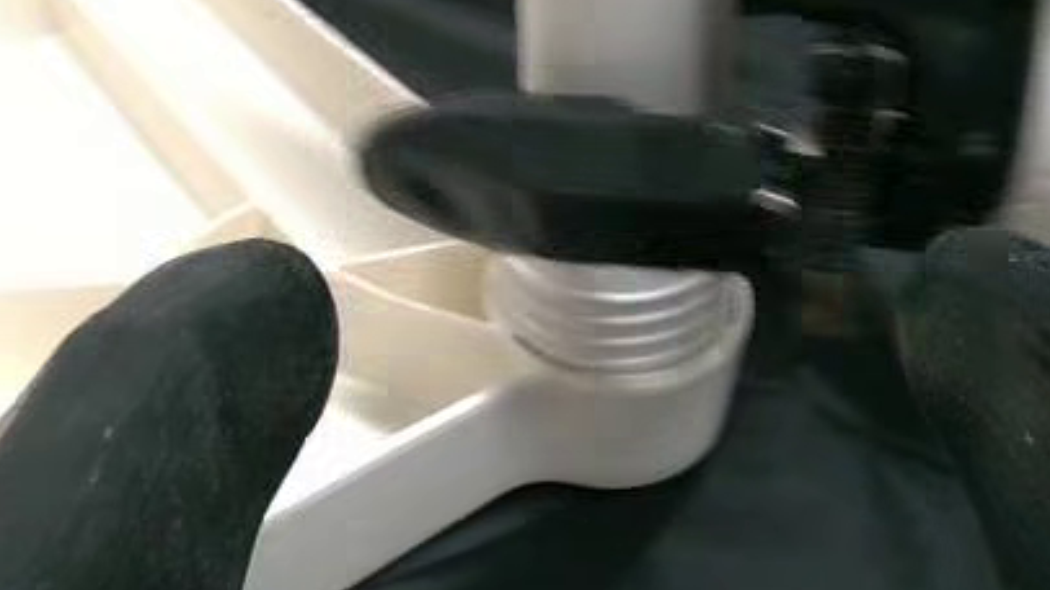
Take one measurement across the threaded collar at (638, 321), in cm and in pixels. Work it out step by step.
Actual span: about 4.2 cm
Endpoints: (490, 309), (722, 329)
Span in pixels = sqrt((722 - 490)^2 + (329 - 309)^2) = 233 px
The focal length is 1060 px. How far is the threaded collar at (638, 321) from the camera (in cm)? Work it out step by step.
Depth = focal length * actual span / span in pixels = 1060 * 4.2 / 233 = 19.1 cm
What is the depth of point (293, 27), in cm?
29.0
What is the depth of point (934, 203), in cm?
15.6
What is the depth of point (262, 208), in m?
0.25
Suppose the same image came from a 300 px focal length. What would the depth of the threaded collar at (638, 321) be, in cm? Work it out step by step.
Depth = focal length * actual span / span in pixels = 300 * 4.2 / 233 = 5.4 cm
